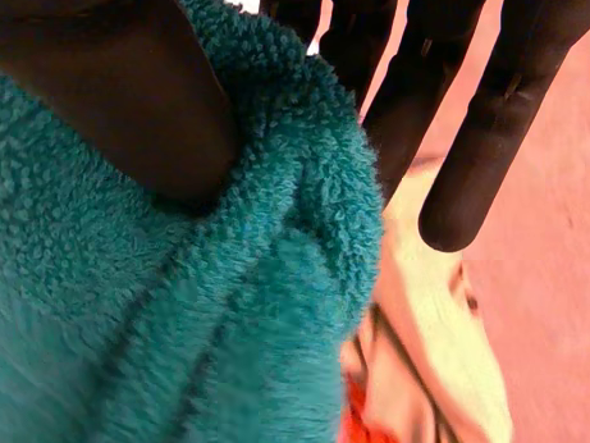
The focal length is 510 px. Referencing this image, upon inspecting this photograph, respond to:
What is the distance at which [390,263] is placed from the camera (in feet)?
0.998

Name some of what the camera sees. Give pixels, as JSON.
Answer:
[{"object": "teal towel", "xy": [146, 355]}]

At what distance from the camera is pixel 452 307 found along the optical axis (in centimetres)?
33.4

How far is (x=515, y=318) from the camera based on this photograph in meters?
0.744

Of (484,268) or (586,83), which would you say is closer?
(586,83)

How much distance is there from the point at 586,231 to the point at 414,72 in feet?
2.112

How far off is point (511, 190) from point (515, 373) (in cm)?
29.6

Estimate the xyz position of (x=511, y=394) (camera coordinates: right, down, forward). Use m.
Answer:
(0.343, 0.276, 0.789)

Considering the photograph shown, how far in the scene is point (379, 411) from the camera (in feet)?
1.039

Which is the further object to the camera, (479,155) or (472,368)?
(472,368)

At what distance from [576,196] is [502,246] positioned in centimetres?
11.6

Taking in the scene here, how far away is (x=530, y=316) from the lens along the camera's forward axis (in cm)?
73.4

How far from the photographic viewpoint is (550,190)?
26.25 inches

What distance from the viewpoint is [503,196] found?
0.691m

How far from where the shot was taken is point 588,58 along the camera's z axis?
602 millimetres

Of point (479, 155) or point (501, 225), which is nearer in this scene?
point (479, 155)

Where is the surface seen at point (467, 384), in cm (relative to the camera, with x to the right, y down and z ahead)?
(10.7, 10.1, 30.9)

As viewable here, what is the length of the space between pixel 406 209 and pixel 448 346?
0.089 m
